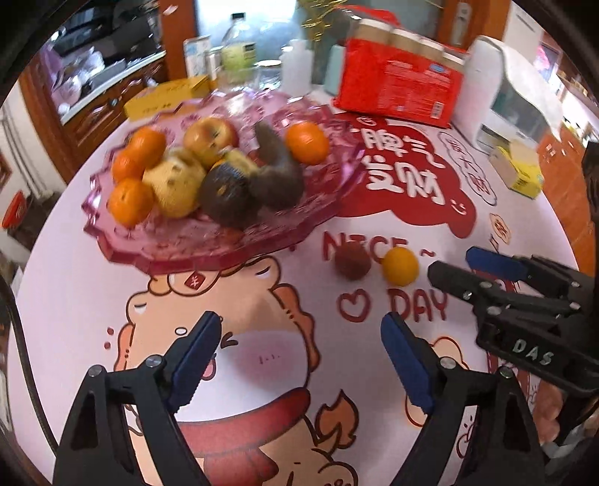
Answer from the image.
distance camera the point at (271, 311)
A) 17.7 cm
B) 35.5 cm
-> A
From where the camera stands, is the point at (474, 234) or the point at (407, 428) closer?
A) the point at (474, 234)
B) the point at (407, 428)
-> B
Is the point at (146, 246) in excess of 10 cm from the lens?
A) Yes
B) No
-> A
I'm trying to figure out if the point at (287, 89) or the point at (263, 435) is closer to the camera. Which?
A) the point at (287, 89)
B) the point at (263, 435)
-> B
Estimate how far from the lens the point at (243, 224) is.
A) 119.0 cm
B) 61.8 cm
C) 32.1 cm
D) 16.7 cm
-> D
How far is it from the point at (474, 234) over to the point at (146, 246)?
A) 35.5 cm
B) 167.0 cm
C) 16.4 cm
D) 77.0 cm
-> A
